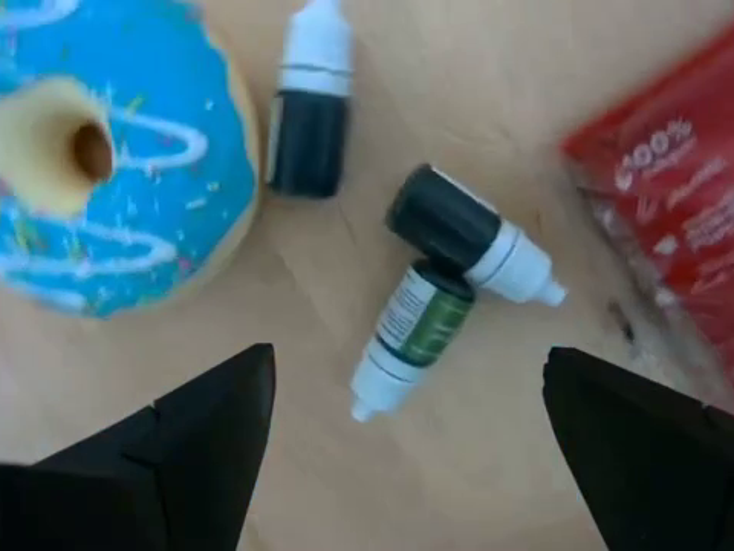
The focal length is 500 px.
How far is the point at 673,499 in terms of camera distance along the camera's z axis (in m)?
0.068

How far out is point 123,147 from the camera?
105 millimetres

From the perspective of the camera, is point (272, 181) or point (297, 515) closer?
point (272, 181)

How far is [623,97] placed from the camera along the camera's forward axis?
12.1 centimetres

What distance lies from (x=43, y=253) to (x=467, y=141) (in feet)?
0.350

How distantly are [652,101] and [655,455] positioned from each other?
0.079 meters

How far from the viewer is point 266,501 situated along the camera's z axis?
0.169 meters

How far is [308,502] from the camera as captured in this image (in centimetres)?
16.7

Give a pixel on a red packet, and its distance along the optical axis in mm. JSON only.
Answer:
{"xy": [724, 199], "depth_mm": 107}

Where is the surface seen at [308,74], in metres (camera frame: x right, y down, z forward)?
(-0.013, -0.045, 0.110)

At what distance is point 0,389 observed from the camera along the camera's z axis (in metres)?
0.167

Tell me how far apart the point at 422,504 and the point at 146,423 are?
0.393ft

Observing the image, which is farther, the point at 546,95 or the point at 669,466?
the point at 546,95

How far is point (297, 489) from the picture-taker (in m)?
0.166

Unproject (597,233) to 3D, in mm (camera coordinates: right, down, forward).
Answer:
(61, -11, 131)

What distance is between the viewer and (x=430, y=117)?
12.6 cm

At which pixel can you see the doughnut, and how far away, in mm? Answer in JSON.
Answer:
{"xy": [74, 150], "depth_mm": 118}

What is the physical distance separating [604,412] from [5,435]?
194mm
